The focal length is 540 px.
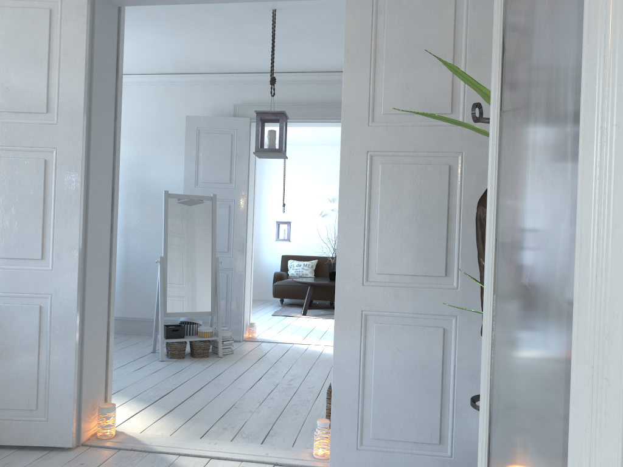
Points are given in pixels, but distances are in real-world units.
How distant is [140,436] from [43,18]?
217 cm

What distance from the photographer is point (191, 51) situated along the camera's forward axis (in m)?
5.05

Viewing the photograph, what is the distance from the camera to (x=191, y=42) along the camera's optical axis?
4.81 metres

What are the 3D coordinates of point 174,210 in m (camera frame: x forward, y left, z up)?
(4.91, 1.24, 0.30)

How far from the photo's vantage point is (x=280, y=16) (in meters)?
4.19

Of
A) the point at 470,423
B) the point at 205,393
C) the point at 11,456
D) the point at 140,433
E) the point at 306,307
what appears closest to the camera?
the point at 470,423

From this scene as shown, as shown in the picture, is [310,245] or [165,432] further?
[310,245]

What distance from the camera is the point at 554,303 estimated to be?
268cm

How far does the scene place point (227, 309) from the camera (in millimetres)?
5632

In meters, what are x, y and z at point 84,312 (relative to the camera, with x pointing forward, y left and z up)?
(2.72, 1.14, -0.35)

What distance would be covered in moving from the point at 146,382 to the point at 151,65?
3.25m

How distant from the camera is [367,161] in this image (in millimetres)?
2428

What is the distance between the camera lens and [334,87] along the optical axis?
5585 mm

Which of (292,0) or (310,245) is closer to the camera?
(292,0)

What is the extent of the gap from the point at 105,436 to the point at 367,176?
1.88 metres

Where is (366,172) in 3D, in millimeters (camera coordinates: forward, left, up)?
(2428, -248, 320)

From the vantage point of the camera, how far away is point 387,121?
2420mm

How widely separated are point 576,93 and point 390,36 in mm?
1113

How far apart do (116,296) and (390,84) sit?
4506 mm

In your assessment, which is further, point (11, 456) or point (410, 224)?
point (11, 456)

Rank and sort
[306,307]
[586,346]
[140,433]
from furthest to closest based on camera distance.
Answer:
[306,307] > [140,433] > [586,346]

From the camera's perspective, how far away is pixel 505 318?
2804 millimetres

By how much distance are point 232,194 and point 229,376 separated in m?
2.10
